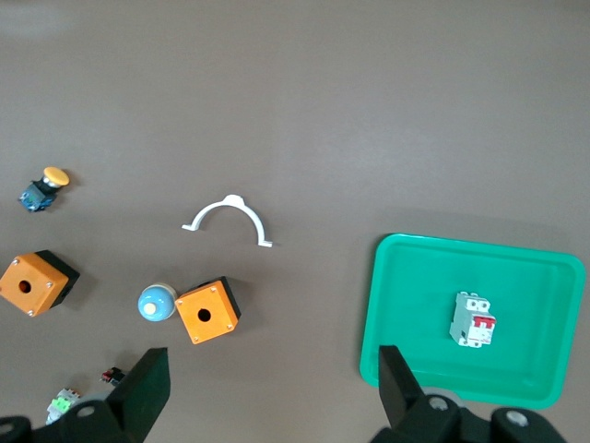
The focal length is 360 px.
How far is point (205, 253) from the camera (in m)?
0.62
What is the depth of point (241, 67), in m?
0.58
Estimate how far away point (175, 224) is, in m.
0.62
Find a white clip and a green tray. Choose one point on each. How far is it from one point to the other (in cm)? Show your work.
White clip: pixel (232, 200), depth: about 59.2 cm
Green tray: pixel (533, 288), depth: about 59.5 cm
Difference across the image: about 52.5 cm
Depth difference = 59.5 - 59.2 = 0.3 cm
Straight-line distance = sqrt(difference across the image^2 + depth difference^2) = sqrt(52.5^2 + 0.3^2) = 52.5 cm
